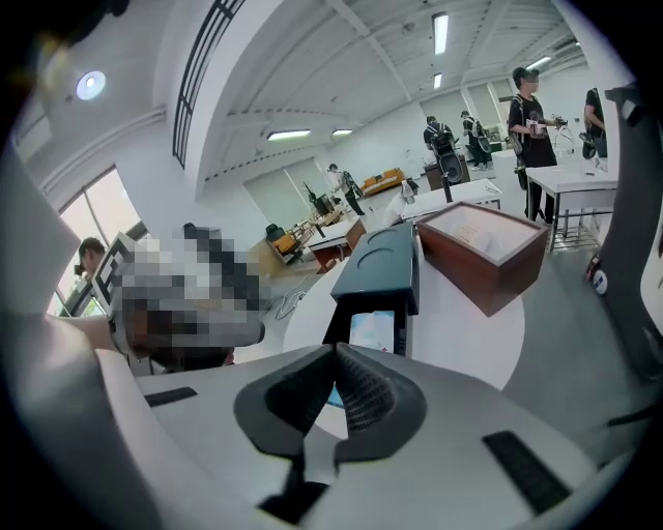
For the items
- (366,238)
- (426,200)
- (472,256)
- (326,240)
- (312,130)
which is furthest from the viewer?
(312,130)

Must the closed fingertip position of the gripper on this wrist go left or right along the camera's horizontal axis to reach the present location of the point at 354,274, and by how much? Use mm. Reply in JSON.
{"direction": "right", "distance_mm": 47}

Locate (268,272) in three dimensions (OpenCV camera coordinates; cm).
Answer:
(-176.4, 7.4, 400.0)

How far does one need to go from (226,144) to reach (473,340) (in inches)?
152.54

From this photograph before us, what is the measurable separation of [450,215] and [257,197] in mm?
4881

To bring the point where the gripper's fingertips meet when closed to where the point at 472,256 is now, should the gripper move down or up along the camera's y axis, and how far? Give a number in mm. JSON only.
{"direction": "up", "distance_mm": 71}

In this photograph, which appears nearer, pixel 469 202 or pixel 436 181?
pixel 469 202

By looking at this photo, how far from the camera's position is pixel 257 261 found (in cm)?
379.4

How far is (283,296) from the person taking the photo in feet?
7.754

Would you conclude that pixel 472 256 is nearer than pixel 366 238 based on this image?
Yes

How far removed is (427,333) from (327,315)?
229 mm

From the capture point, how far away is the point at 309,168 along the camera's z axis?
216.32 inches

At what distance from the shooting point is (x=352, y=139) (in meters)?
4.929

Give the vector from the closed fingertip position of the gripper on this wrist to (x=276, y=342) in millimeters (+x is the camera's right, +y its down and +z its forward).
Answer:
(-637, 737, 1466)

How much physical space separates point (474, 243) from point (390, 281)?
0.149 meters

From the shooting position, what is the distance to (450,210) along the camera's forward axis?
0.273m

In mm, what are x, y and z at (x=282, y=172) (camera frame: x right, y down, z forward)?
(-1792, -3328, 4692)

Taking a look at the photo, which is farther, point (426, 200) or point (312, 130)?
point (312, 130)

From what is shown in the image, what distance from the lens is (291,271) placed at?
3.371 meters

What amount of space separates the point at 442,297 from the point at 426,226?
138 mm

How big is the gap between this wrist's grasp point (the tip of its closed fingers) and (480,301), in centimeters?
24.5

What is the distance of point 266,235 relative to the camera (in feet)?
13.548

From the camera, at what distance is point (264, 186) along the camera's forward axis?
4.178 m

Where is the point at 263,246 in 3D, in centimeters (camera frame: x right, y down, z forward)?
(-191.9, -62.3, 398.5)

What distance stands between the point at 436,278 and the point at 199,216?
4327mm

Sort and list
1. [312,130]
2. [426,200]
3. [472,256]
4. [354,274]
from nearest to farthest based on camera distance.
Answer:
[472,256] → [354,274] → [426,200] → [312,130]

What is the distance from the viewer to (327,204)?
5.363 metres
